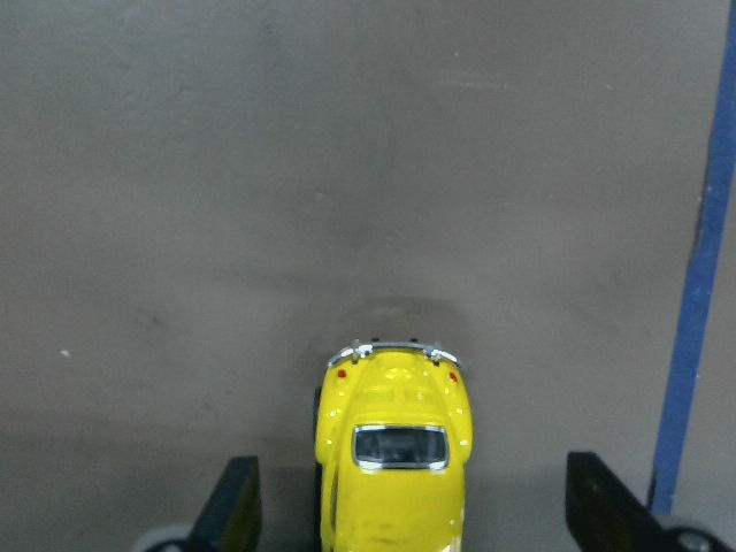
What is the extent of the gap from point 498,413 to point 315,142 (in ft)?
0.352

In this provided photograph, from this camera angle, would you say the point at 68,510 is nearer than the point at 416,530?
No

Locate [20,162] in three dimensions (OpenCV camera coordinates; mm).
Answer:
(-104, -34, 159)

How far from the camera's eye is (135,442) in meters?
0.174

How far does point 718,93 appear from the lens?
0.169m

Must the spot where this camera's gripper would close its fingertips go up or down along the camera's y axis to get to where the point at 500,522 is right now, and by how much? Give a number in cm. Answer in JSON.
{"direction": "down", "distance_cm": 2.9}

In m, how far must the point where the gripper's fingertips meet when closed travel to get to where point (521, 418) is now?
0.046

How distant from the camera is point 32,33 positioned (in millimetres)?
154

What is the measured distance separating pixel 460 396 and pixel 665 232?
88mm

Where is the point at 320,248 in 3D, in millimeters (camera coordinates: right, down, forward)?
(-16, -9, 168)

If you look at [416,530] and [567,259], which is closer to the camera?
[416,530]

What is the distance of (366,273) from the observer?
0.559 ft

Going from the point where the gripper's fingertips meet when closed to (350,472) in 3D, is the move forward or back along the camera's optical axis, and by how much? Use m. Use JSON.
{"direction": "back", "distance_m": 0.021}

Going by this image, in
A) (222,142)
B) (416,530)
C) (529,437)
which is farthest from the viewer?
(529,437)

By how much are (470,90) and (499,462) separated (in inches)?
4.86

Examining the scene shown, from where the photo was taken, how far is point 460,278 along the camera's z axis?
0.173 metres

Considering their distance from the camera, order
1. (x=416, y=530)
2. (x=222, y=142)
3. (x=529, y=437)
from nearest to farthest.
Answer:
1. (x=416, y=530)
2. (x=222, y=142)
3. (x=529, y=437)

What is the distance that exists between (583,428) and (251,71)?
15.9 centimetres

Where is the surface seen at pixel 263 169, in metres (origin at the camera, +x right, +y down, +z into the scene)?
(-0.033, -0.033, 0.164)

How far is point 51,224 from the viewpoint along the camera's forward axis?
0.531 ft

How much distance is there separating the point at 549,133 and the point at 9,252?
17.0 cm

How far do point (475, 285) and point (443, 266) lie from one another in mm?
13

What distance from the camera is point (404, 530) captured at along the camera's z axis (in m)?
0.138

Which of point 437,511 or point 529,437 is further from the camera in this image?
point 529,437

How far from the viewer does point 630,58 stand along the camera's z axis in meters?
0.166

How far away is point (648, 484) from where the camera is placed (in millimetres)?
188

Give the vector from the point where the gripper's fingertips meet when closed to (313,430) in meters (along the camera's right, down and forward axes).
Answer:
(-0.030, -0.008, 0.013)
